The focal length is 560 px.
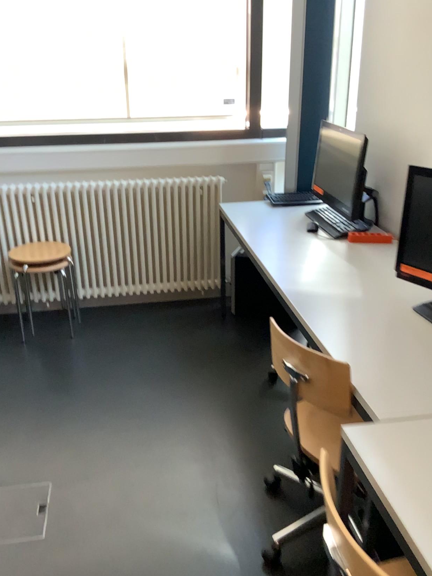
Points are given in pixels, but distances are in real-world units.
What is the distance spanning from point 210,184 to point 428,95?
1534mm

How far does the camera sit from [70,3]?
3.27 metres

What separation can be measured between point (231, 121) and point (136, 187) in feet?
2.50

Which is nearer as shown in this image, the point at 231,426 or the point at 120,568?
the point at 120,568

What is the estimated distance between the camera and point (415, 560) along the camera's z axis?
992 mm

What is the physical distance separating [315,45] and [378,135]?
2.40 ft

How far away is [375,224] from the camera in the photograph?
283 centimetres

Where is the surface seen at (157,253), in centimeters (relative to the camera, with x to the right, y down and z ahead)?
(-38, -23, 366)

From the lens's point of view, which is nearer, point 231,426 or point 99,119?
point 231,426

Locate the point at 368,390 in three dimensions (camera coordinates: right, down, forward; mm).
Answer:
(399, 268, 1476)

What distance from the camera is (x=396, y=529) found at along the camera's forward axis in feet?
3.46

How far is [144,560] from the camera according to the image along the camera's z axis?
1842 millimetres

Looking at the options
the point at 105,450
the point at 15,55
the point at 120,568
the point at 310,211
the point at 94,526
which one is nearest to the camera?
the point at 120,568

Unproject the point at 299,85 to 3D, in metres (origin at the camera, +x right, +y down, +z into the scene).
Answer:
(0.47, -1.14, 3.18)

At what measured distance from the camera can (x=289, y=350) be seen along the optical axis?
165cm

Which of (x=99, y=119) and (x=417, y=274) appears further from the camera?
(x=99, y=119)

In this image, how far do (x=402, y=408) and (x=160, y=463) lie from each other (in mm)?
1204

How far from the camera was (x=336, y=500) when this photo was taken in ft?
4.58

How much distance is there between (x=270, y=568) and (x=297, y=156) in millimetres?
2280

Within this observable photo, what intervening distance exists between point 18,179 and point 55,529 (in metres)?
2.14

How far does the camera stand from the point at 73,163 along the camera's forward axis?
338 cm

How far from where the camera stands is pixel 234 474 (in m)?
2.22

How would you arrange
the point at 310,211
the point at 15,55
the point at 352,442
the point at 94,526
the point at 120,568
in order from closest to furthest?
the point at 352,442 → the point at 120,568 → the point at 94,526 → the point at 310,211 → the point at 15,55
